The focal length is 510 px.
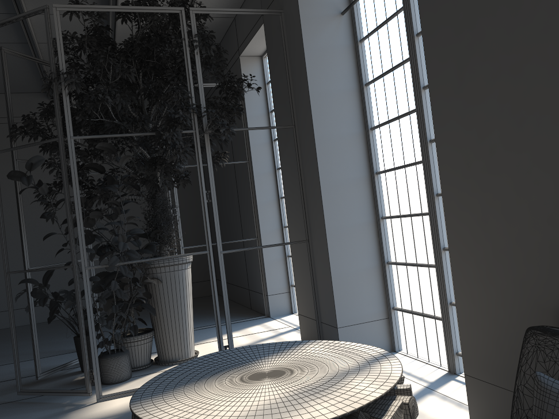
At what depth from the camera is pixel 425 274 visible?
423 cm

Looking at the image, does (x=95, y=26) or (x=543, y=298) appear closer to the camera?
(x=543, y=298)

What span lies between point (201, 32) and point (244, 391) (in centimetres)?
323

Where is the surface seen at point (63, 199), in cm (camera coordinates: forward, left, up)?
(447, 190, 9)

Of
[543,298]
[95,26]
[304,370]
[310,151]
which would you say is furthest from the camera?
[95,26]

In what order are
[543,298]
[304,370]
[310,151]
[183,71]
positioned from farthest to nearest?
[183,71] → [310,151] → [304,370] → [543,298]

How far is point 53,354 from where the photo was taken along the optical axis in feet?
21.2

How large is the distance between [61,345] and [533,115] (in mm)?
6679

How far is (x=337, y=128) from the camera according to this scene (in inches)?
187

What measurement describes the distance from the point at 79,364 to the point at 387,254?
3657mm

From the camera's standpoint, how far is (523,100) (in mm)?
2390

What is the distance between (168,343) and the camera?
5.26 m

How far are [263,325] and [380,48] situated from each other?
3.85 meters

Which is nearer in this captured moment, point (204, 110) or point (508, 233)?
point (508, 233)

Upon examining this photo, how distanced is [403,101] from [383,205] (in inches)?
39.0

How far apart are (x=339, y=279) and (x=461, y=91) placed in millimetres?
2319

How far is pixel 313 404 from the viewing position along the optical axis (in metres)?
2.64

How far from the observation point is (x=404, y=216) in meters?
4.41

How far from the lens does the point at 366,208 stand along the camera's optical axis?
479cm

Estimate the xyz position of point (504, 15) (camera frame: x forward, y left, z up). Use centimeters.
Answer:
(245, -107, 93)

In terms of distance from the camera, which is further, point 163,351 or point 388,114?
point 163,351

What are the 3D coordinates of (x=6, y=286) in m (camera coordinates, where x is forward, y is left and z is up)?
(4.59, 2.46, -0.69)

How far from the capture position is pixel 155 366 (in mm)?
5237
